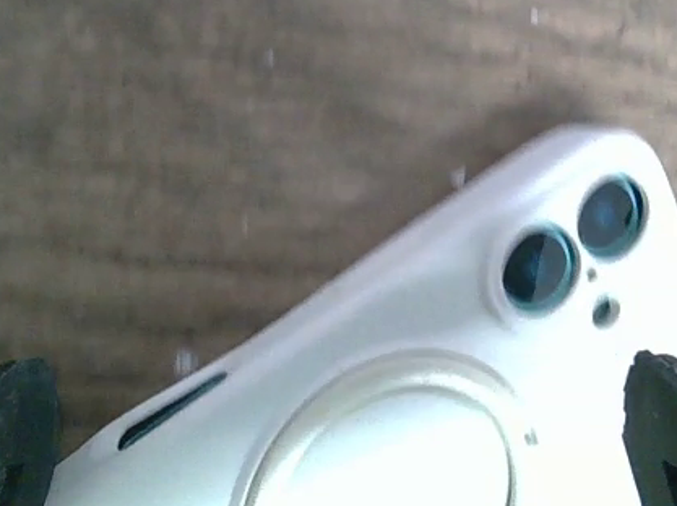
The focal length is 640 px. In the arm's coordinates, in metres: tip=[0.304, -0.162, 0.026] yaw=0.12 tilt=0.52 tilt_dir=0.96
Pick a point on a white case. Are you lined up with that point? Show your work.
White case: pixel (411, 411)
Spot straight below the gripper: (308, 361)
Error right in the image ≈ 0.019 m
Error up in the image ≈ -0.010 m
Image right, in the arm's axes = (cos(yaw), sin(yaw)) = (cos(0.12), sin(0.12)) = (0.993, 0.120)
Image up, in the arm's axes = (-sin(yaw), cos(yaw)) = (-0.120, 0.993)
Move = error right · image right + error up · image up = 0.019 · (0.993, 0.120) + (-0.010) · (-0.120, 0.993) = (0.020, -0.008) m
New position = tip + move = (0.304, -0.162) + (0.020, -0.008) = (0.324, -0.170) m
Length of the move = √(0.020² + (-0.008)²) = 0.022 m
Lined up (within 0.02 m)? 0.022 ≥ 0.02, so no
